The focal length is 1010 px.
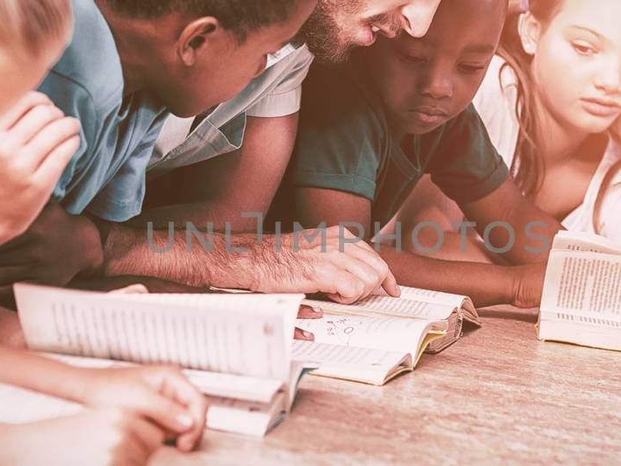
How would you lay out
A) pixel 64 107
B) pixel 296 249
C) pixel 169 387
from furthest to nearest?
1. pixel 296 249
2. pixel 64 107
3. pixel 169 387

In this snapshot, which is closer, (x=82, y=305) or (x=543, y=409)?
(x=82, y=305)

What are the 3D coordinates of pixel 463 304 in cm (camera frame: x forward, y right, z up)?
(239, 36, -17)

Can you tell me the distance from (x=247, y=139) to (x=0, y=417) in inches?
46.7

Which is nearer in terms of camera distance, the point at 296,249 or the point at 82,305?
the point at 82,305

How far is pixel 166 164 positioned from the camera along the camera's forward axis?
214cm

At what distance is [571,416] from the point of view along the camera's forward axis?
1.72m

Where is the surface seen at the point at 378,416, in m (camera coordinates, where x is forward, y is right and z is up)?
(1.59, 0.11, -0.29)

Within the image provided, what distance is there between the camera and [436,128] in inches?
103

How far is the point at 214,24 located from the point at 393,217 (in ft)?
3.69

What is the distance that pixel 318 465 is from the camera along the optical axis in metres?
1.33

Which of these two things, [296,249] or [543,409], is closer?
[543,409]

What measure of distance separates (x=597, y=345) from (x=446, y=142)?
2.16 ft

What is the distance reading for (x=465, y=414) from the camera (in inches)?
65.0

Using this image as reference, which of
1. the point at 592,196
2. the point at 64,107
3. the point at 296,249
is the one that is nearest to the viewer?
the point at 64,107

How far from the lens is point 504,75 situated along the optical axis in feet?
8.88

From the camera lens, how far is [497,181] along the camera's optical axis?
2775 mm

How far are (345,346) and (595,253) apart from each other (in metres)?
0.91

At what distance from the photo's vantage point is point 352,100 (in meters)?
2.49

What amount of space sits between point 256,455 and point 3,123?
1.83 feet

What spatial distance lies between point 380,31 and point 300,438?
1.24m

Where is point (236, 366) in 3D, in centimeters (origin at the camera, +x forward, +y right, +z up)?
(146, -11, -19)

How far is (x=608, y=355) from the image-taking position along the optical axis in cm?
234
